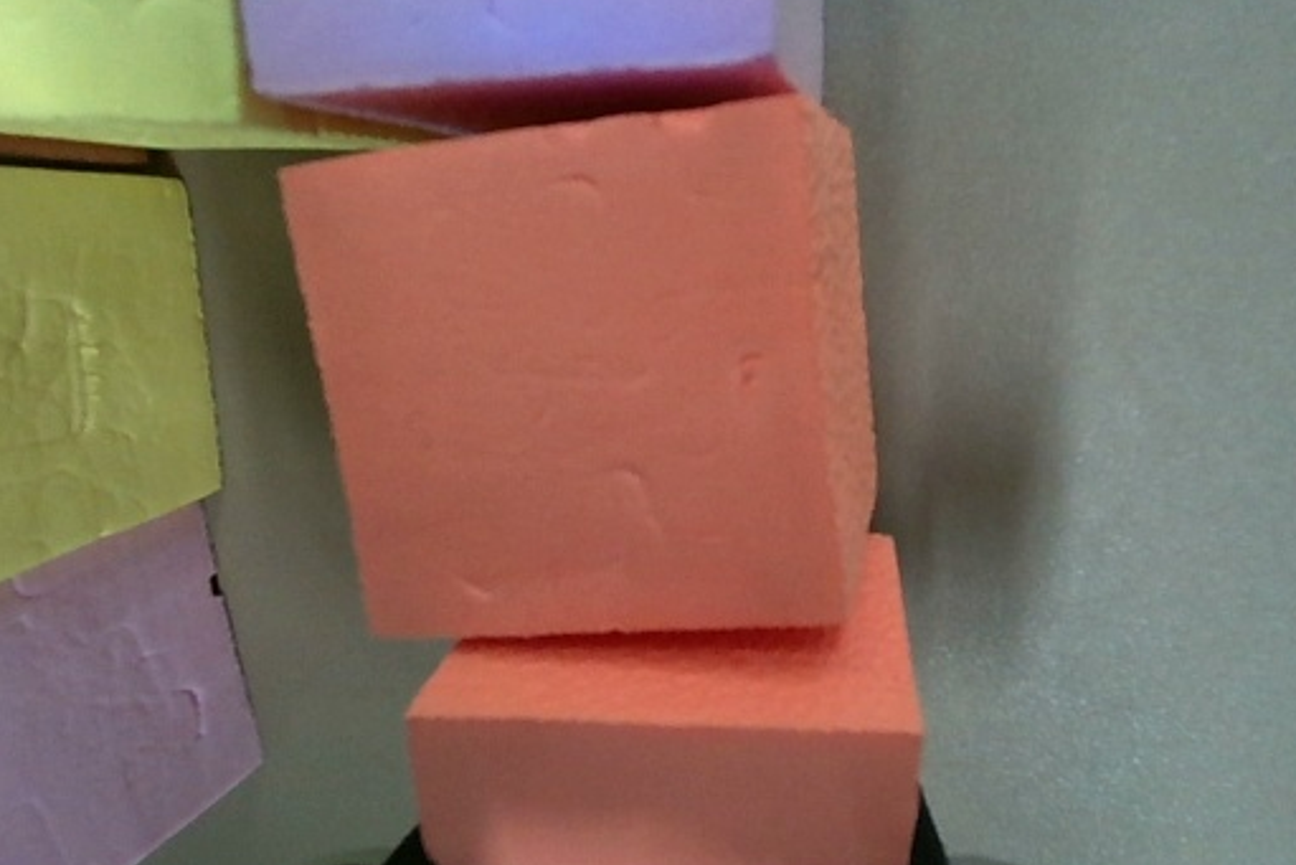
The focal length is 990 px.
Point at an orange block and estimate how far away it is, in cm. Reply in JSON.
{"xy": [670, 818], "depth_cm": 11.4}
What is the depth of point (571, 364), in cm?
10.8
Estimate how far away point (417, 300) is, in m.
0.110
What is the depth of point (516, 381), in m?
0.110
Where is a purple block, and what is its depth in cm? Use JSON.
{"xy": [95, 719], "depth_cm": 16.4}
